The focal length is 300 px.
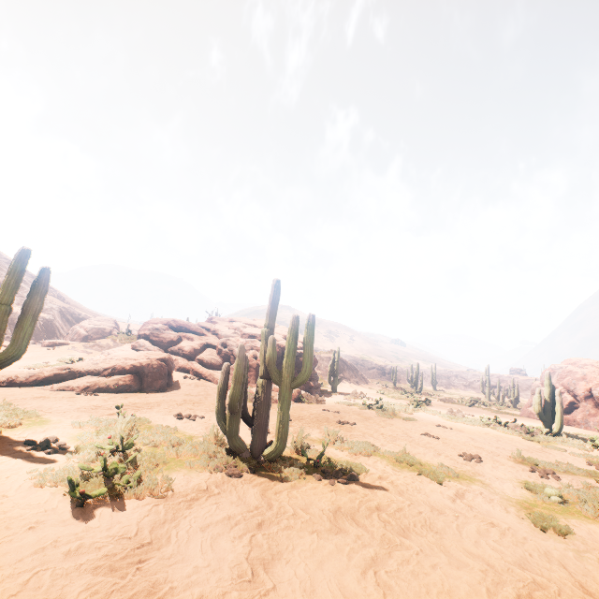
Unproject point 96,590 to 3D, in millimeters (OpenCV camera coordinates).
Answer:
(-1678, 2407, 2480)

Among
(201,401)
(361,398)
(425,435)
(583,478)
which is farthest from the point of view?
(361,398)

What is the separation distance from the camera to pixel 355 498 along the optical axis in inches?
193

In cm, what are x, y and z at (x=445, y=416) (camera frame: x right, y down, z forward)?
(779, 625, 1593)

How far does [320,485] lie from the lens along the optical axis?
17.1ft

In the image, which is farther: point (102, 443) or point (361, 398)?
point (361, 398)

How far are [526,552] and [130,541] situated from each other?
485cm

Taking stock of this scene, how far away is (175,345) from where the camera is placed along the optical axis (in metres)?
17.8

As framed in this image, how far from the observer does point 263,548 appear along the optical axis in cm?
334

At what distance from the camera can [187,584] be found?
2682mm

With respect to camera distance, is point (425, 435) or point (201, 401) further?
point (201, 401)

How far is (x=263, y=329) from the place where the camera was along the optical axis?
6898mm

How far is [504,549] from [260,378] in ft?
15.4

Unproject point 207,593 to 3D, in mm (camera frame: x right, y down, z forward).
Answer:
(-798, 2549, 2594)

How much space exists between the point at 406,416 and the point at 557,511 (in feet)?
28.2

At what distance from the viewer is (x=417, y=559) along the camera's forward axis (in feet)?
11.3

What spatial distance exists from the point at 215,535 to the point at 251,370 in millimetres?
13575

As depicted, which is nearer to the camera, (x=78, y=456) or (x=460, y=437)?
(x=78, y=456)

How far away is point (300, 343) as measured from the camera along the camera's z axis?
21.9 m

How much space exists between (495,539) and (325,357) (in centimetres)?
3219

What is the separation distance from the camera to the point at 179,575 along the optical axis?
109 inches

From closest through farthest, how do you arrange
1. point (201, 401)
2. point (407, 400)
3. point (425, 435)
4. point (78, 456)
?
point (78, 456)
point (425, 435)
point (201, 401)
point (407, 400)

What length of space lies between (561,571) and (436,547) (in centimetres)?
141
